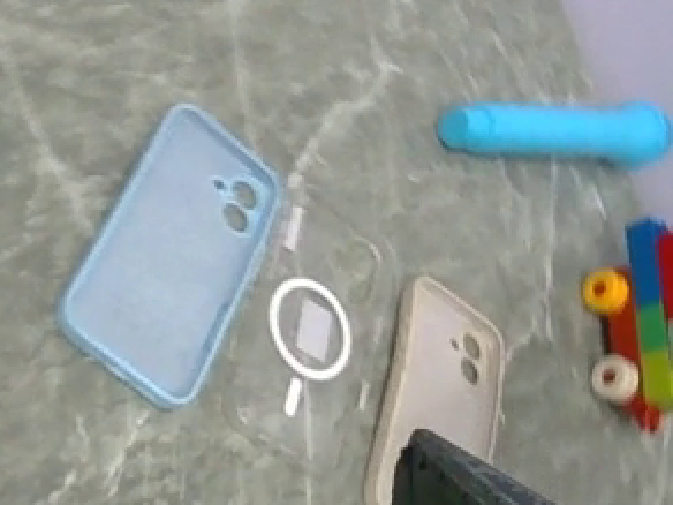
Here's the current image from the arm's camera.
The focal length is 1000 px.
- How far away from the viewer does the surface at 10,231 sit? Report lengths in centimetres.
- 41.8cm
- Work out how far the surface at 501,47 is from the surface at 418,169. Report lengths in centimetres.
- 17.2cm
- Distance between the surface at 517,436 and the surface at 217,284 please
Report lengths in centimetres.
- 22.6cm
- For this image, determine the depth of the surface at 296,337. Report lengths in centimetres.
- 51.4cm
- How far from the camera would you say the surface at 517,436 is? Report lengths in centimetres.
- 61.4cm
